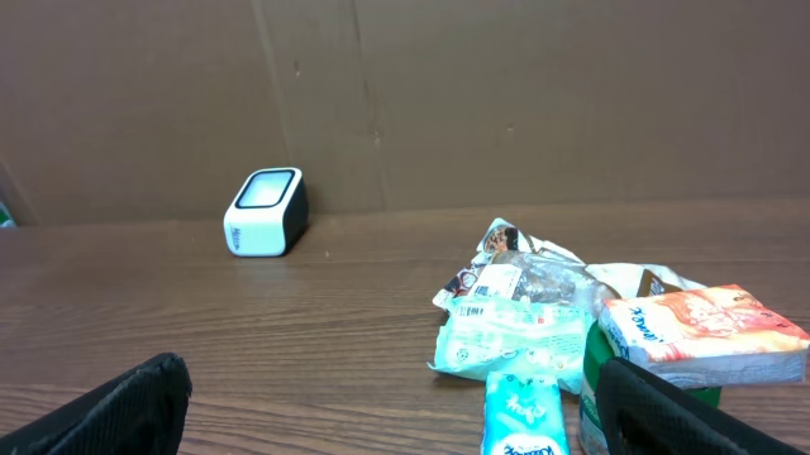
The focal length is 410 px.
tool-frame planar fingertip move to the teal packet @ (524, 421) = 76 millimetres to the right, then 146 millimetres down
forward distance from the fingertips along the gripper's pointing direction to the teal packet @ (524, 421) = 110 millimetres
